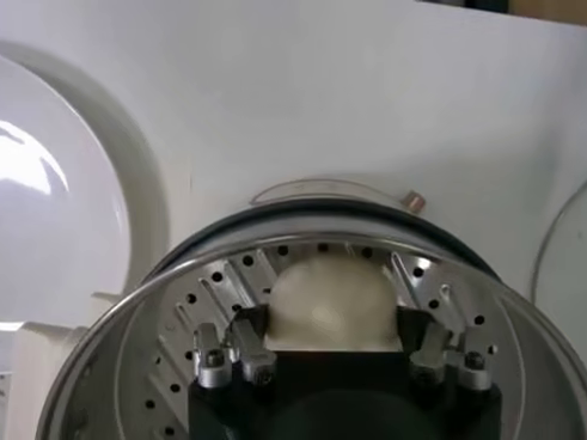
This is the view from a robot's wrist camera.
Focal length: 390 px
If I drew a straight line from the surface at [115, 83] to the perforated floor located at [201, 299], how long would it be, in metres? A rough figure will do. 0.23 m
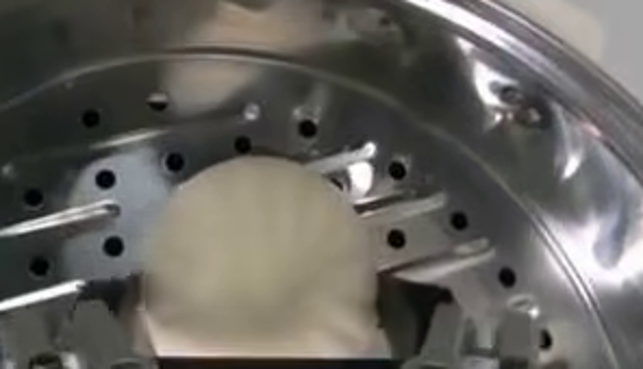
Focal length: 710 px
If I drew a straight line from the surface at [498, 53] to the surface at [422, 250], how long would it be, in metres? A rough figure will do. 0.08 m
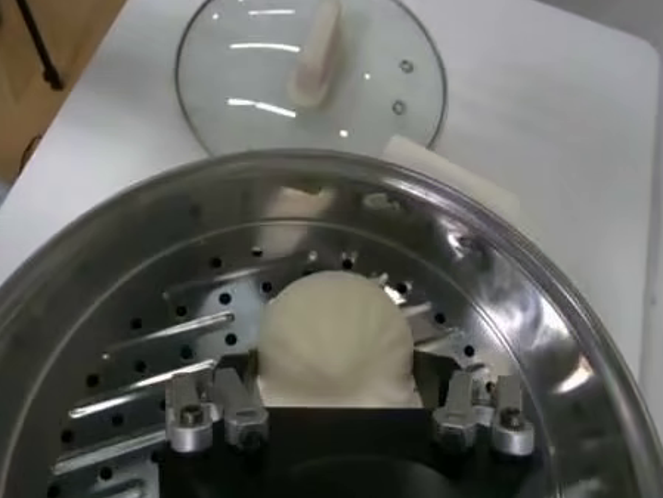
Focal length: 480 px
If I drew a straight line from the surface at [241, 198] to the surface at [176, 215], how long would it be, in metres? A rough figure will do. 0.03 m
